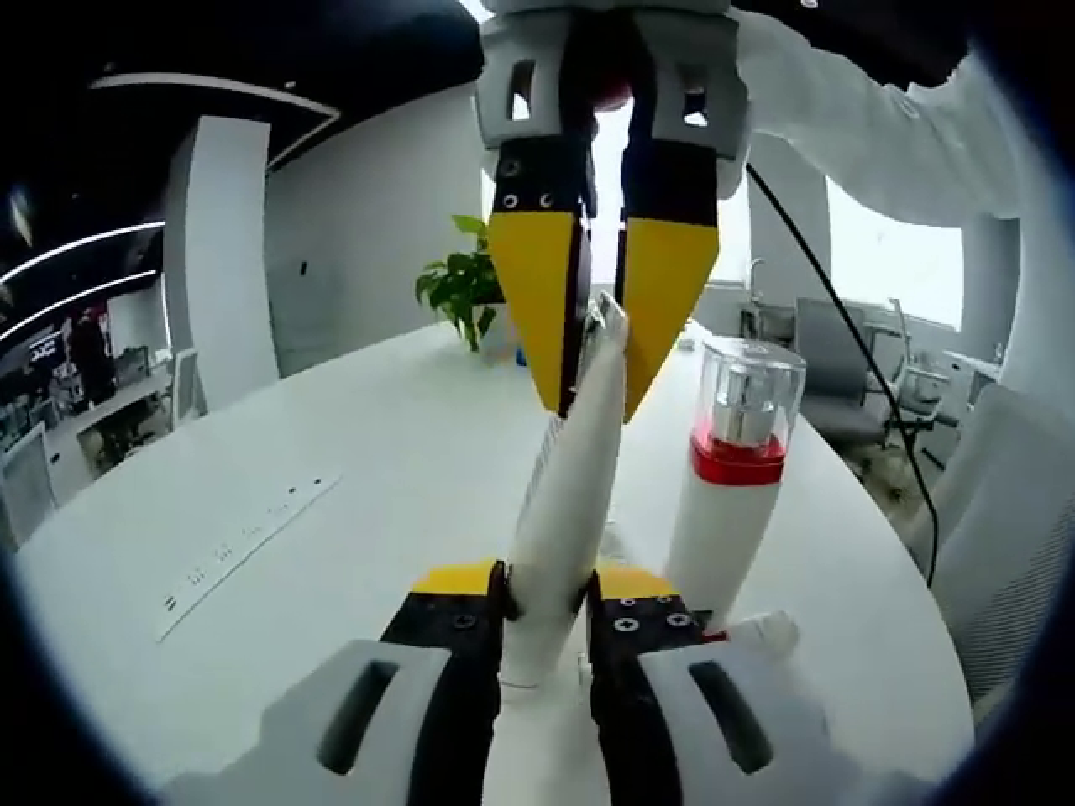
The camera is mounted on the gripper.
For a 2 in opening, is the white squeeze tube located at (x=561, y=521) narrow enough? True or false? true
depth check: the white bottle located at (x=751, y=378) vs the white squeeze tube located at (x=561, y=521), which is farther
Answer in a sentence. Of the pair the white bottle located at (x=751, y=378) and the white squeeze tube located at (x=561, y=521), the one farther out is the white bottle.
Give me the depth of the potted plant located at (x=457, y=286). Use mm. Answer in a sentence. The potted plant located at (x=457, y=286) lies at roughly 799 mm from the camera.
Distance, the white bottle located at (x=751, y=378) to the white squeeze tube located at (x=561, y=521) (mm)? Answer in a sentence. The distance of the white bottle located at (x=751, y=378) from the white squeeze tube located at (x=561, y=521) is about 80 mm.
